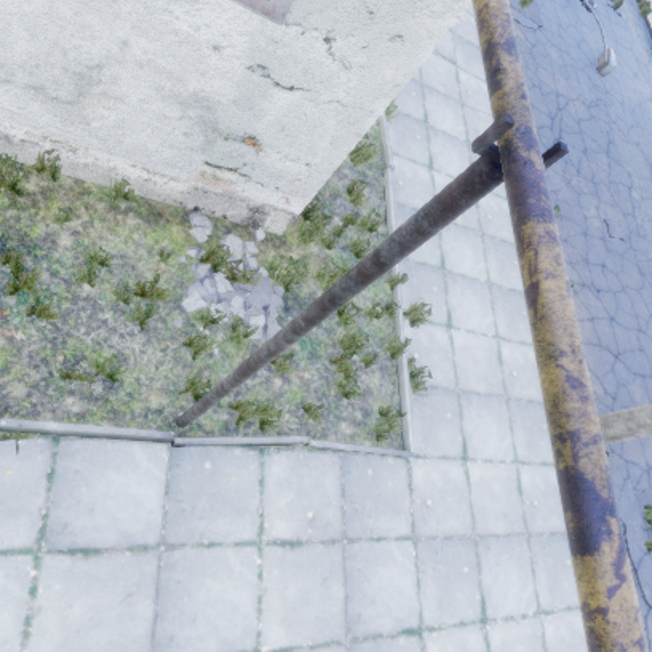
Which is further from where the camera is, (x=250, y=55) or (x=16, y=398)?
(x=16, y=398)

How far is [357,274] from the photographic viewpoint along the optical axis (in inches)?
96.3

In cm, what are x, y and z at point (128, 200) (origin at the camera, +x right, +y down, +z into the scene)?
(-218, -138, 583)

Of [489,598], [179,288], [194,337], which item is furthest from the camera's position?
[489,598]

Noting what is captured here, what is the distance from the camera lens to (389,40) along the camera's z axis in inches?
168

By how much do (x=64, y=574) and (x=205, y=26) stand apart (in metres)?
4.65

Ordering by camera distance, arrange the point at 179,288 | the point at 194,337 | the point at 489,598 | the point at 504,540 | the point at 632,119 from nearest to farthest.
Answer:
the point at 194,337
the point at 179,288
the point at 489,598
the point at 504,540
the point at 632,119

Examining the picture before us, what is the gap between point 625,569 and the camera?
1.15m

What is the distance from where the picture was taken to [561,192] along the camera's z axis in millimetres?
10907

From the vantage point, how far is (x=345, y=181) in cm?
781

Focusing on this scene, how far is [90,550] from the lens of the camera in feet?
14.9

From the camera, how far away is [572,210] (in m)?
10.9

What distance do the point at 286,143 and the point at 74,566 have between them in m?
4.40

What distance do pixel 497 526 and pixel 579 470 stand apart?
632cm

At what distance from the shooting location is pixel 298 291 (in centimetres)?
665

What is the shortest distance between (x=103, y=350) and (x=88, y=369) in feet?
0.79

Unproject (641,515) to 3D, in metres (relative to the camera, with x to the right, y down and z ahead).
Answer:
(5.38, 3.23, 8.39)

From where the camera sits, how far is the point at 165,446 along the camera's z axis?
201 inches

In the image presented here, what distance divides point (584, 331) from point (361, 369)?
5.23m

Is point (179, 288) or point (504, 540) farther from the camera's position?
point (504, 540)

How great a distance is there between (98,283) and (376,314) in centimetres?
343

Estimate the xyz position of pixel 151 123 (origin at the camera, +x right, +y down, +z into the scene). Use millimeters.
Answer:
(-1674, -1935, 5070)
